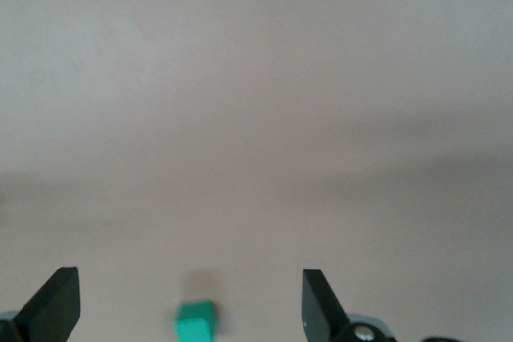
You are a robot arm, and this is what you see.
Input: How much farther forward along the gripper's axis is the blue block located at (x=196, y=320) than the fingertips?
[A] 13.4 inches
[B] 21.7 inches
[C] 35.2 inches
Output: A
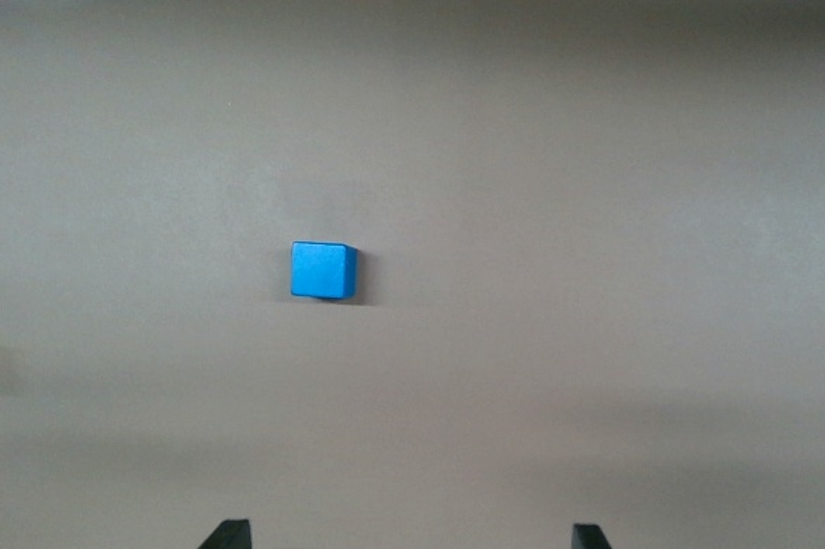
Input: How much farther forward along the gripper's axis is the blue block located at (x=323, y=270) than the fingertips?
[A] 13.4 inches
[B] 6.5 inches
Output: A
